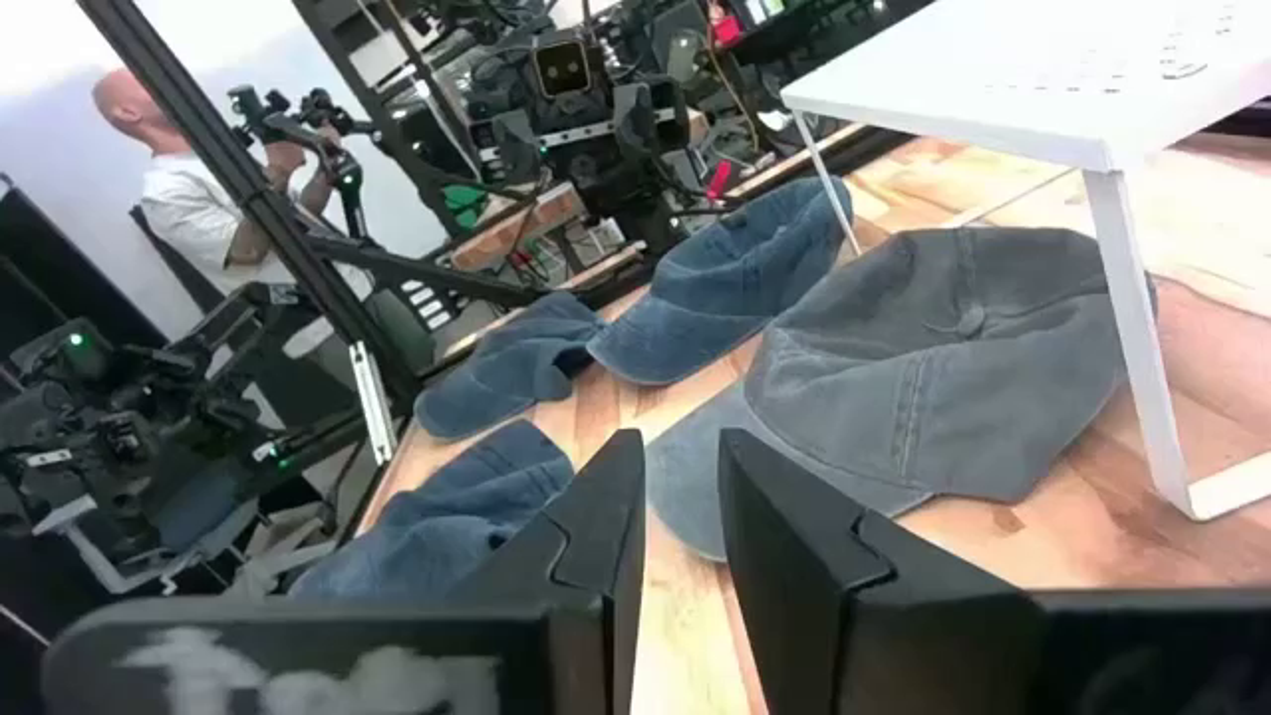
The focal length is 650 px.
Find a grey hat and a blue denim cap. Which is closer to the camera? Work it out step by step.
Grey hat: at (938, 368), depth ≈ 28.5 cm
Blue denim cap: at (747, 265), depth ≈ 50.4 cm
Depths: 28.5 < 50.4
Answer: grey hat
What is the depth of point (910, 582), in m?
0.060
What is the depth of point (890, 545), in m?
0.068
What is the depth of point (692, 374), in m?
0.518
